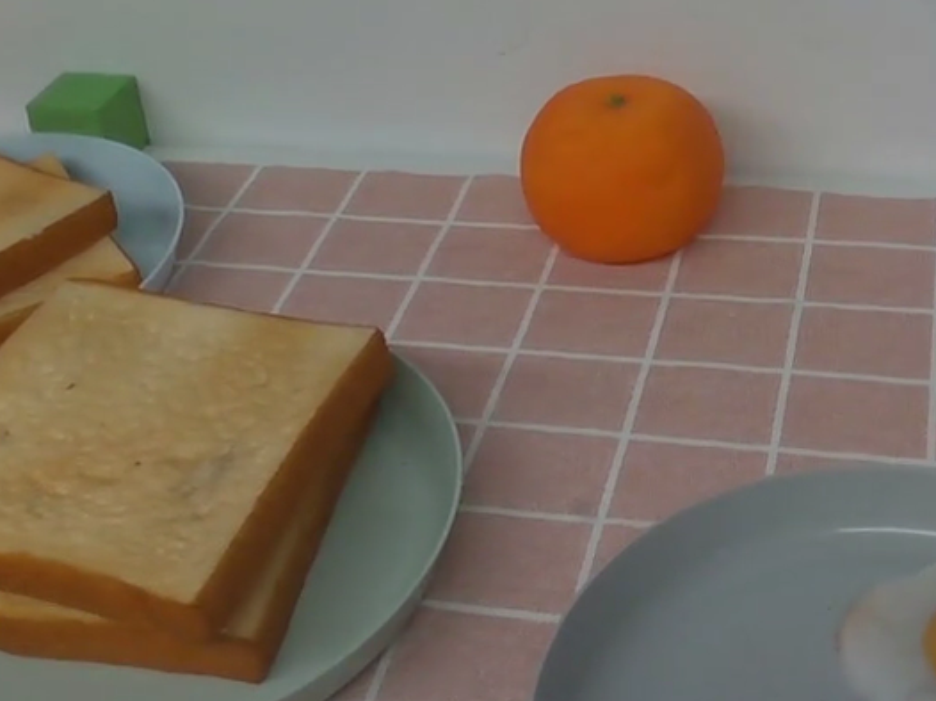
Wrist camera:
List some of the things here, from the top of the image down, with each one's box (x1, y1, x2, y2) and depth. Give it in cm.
green block: [27, 73, 149, 149], 68.4 cm
orange fruit: [520, 75, 726, 263], 58.4 cm

